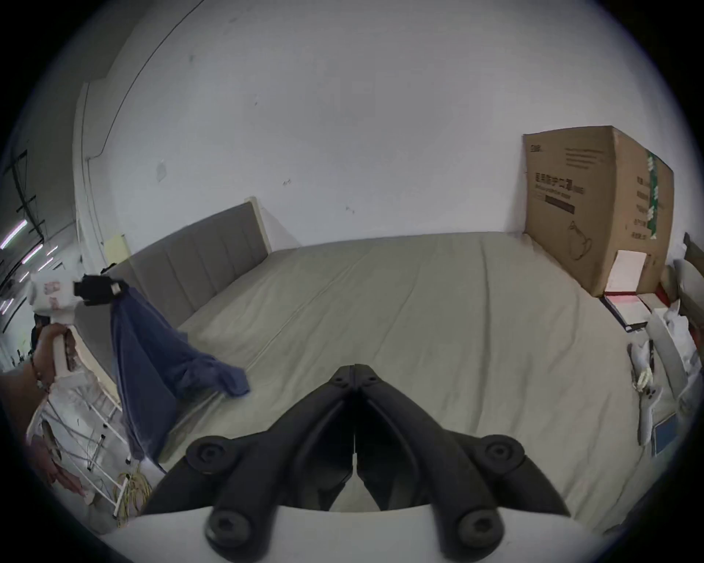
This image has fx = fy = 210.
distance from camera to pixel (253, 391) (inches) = 14.3
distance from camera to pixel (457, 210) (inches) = 35.3
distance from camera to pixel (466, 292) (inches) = 20.1
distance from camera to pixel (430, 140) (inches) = 30.2
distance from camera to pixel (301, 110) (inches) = 32.3
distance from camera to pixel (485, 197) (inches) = 32.3
